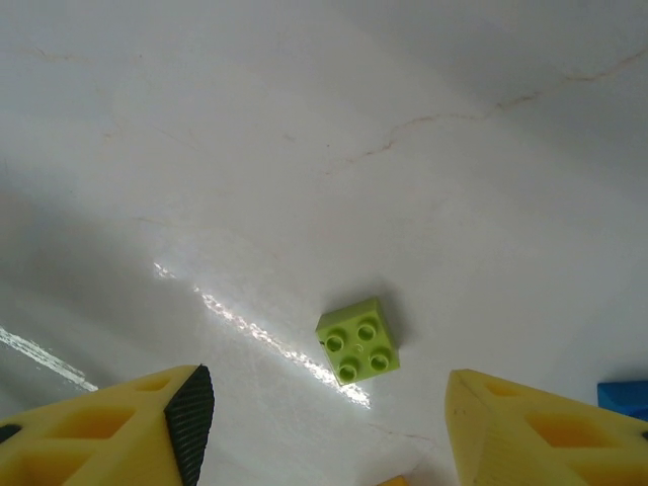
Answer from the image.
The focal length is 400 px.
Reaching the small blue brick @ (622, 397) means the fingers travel 13.9 cm right, 7.5 cm down and 6.5 cm forward.
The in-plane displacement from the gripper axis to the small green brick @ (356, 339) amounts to 1.4 cm right and 5.4 cm down.
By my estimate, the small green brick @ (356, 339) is 18.9 cm from the camera.
